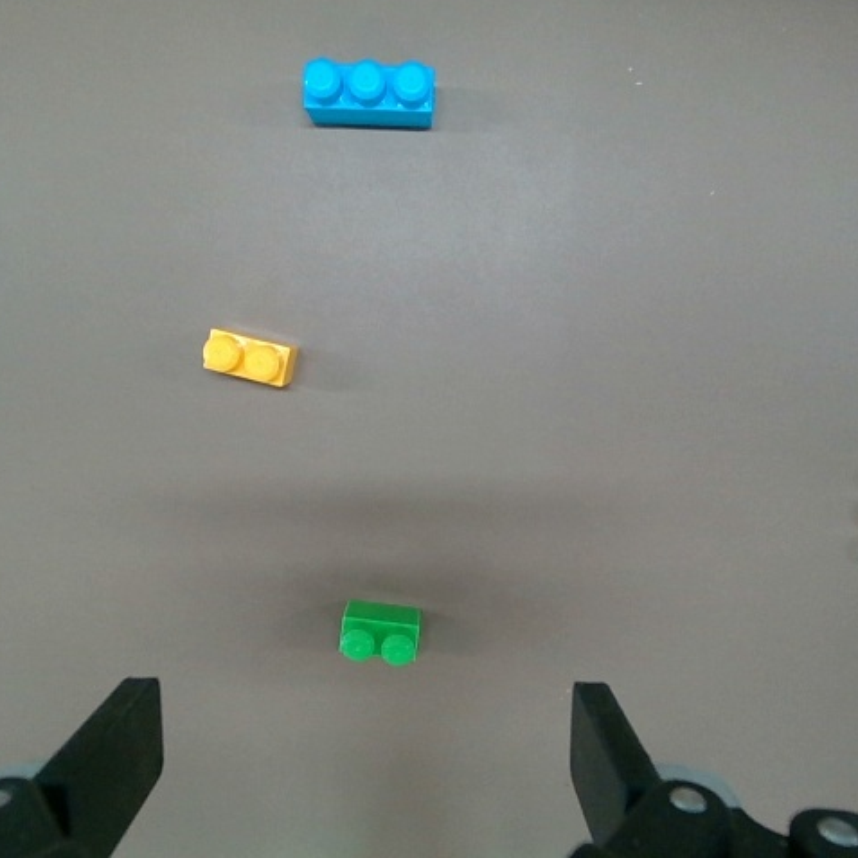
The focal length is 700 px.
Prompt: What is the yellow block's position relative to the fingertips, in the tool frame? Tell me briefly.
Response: 12.2 centimetres to the left, 8.9 centimetres up and 36.6 centimetres forward, gripper frame.

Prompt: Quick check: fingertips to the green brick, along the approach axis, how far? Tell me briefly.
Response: It's 38.3 centimetres.

